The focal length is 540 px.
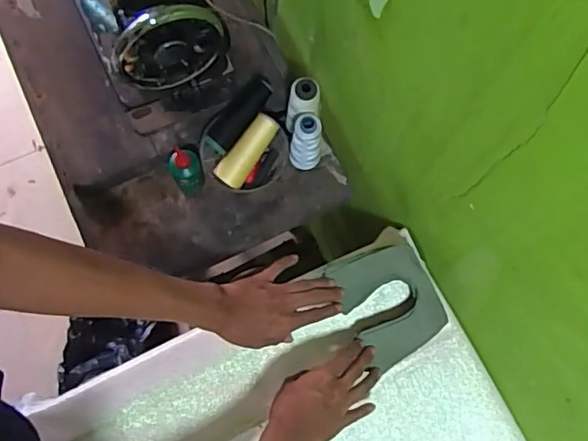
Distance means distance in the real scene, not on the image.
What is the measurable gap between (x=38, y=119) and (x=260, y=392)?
1.652ft

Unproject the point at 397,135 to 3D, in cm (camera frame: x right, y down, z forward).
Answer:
(13.9, -11.5, 72.4)

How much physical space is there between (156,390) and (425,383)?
1.190 feet

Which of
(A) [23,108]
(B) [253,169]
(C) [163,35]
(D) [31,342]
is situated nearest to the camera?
(C) [163,35]

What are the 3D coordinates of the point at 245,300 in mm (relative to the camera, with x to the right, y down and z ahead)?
(-55, 92, 623)

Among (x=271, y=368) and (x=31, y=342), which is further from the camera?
(x=31, y=342)

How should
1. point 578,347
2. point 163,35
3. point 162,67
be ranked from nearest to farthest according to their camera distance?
1. point 578,347
2. point 163,35
3. point 162,67

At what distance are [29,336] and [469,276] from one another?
3.766 feet

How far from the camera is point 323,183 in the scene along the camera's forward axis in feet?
2.673

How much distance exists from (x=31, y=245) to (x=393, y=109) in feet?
1.482

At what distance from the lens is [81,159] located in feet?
2.543

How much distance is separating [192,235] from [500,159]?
45.5 centimetres

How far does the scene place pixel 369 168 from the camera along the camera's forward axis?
2.885ft

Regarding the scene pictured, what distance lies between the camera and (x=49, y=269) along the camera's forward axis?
19.30 inches

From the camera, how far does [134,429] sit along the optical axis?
697 millimetres

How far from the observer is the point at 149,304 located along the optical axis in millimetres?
564

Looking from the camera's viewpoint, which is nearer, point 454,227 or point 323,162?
point 454,227

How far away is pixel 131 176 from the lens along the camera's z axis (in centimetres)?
79.1

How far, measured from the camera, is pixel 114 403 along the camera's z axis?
0.704 m

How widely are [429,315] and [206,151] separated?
1.257 feet

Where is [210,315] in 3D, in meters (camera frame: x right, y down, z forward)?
(-0.093, 0.106, 0.605)

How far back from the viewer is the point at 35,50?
813 mm

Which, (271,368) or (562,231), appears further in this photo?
(271,368)
